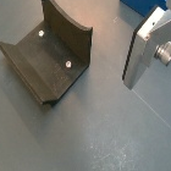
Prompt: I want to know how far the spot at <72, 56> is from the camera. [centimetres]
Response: 34.2 cm

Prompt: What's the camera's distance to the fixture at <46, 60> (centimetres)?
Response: 33.7 cm

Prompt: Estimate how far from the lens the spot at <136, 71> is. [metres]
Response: 0.121 m

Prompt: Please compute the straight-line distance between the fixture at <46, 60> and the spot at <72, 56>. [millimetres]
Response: 46 mm

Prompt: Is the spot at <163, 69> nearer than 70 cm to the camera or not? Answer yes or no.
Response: Yes

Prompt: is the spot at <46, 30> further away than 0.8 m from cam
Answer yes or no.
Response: No

